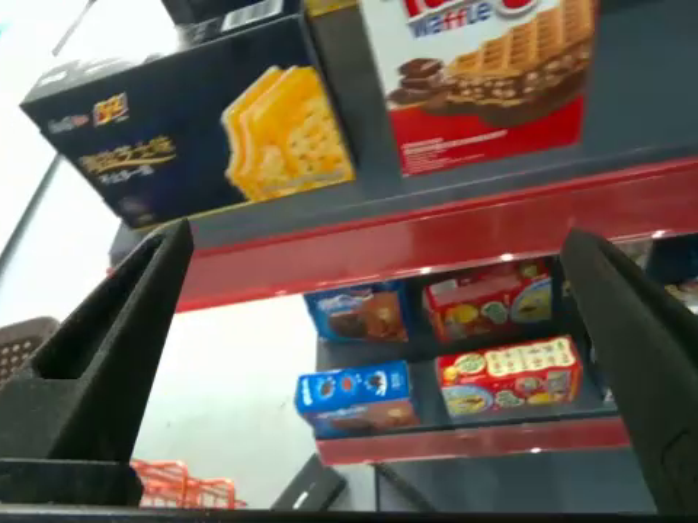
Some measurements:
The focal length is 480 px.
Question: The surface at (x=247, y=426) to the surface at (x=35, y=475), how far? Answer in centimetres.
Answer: Roughly 122.5 centimetres.

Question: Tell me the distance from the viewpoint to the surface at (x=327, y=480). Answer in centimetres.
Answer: It's about 103.8 centimetres away.

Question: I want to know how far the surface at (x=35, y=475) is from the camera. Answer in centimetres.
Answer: Close to 6.4 centimetres.

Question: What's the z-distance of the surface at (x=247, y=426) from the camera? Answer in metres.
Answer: About 1.208 metres.

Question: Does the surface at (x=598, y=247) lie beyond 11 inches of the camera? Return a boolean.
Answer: false

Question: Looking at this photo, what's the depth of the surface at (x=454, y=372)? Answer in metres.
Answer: Looks like 0.555 metres.

